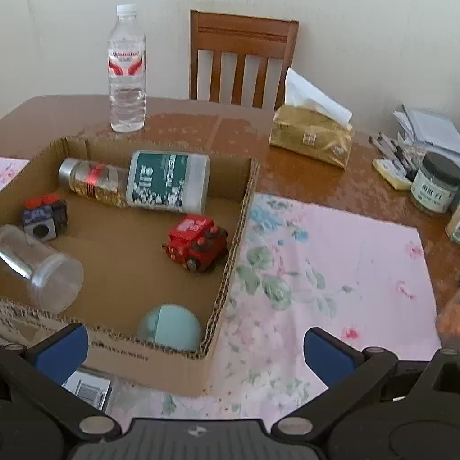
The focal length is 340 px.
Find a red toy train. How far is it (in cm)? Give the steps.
Position in the image: (197, 243)
Edge pixels: (178, 224), (215, 261)
Size in the image = √((215 − 178)² + (261 − 224)²) = 52 px
Real size ≈ 5.0 cm
Depth = focal length × real size ÷ size in the image = 340 × 5.0 ÷ 52 = 32.7 cm
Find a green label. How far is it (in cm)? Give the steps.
Position in the image: (159, 180)
Edge pixels: (157, 205), (162, 153)
Size in the image = √((162 − 157)² + (205 − 153)²) = 52 px
Real size ≈ 5.6 cm
Depth = focal length × real size ÷ size in the image = 340 × 5.6 ÷ 52 = 36.6 cm
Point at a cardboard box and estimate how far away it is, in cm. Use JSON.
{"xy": [131, 275], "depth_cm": 30.7}
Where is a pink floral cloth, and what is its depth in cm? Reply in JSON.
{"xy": [352, 275], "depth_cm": 33.5}
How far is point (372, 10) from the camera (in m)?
0.845
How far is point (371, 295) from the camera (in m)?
0.317
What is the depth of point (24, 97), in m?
1.392
